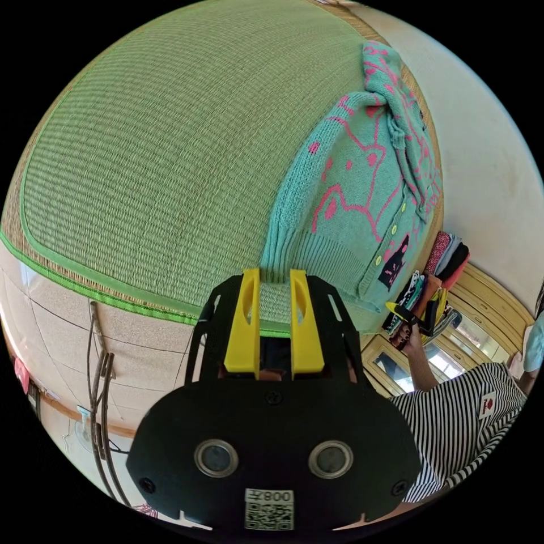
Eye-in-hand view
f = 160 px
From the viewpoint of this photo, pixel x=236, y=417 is 1.6 inches away.
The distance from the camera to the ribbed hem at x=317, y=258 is 7.9 inches.
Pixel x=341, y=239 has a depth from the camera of 8.2 inches.
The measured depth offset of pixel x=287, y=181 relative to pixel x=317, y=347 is 2.7 inches.
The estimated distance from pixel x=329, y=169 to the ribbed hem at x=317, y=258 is 4.4 inches.
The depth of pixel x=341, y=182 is 6.6 inches.
